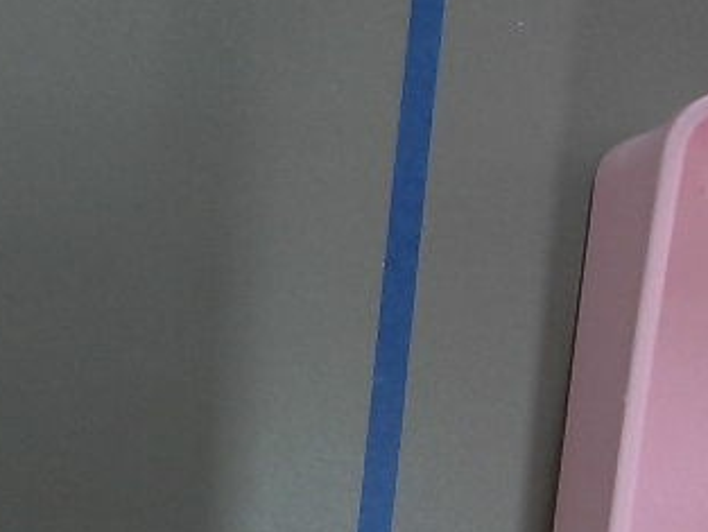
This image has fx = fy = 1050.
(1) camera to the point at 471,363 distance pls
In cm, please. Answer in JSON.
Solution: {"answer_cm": 31.7}
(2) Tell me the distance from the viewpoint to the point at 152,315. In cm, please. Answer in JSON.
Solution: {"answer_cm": 31.6}
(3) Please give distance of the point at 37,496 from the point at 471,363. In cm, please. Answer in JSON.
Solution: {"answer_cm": 13.5}
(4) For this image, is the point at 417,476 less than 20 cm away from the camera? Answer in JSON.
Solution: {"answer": false}
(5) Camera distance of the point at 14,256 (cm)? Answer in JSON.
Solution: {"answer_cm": 31.5}
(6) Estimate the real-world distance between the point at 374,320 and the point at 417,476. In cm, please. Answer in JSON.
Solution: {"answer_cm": 4.9}
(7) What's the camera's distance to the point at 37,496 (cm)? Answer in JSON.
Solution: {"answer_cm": 32.3}
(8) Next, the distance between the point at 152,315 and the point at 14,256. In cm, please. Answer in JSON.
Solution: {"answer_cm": 4.4}
